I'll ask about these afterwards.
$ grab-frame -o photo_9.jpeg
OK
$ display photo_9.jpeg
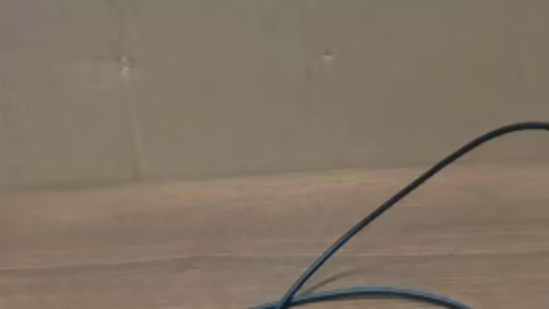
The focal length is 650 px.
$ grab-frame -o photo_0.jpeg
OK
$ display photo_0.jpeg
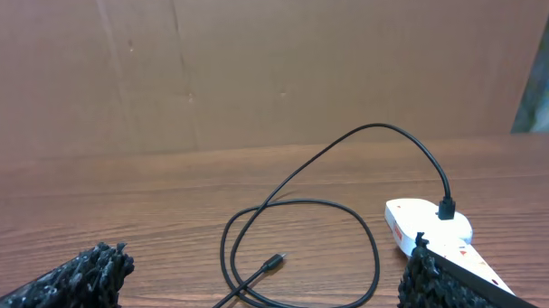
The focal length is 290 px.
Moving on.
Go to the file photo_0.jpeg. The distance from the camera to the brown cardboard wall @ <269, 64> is 56.8 cm.
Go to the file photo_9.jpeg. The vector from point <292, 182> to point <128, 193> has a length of 16.0 cm.
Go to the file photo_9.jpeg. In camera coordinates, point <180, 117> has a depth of 62.7 cm.
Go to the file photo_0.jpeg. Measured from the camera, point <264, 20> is 53.5 cm away.
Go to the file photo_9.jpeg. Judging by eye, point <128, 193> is 62.7 cm from the camera.
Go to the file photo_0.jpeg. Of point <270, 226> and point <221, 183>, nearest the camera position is point <270, 226>.
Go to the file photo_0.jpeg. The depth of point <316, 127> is 61.8 cm.
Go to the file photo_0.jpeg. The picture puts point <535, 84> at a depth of 57.2 cm.
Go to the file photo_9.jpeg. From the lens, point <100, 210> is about 59.5 cm away.
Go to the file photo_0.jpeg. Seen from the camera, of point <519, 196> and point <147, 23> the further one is point <147, 23>.
